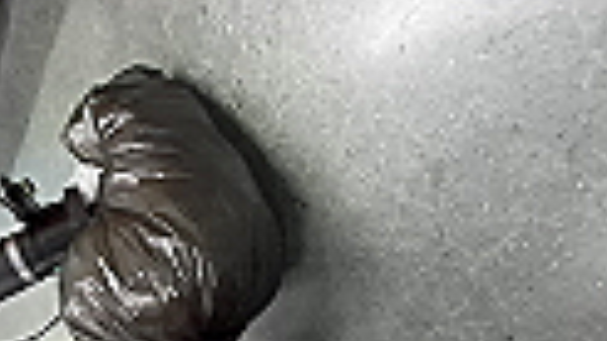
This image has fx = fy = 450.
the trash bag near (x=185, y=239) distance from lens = 34 cm
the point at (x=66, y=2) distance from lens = 66 cm
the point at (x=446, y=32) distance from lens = 32 cm
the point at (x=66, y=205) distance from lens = 48 cm
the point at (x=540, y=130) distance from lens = 29 cm
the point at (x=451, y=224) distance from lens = 35 cm
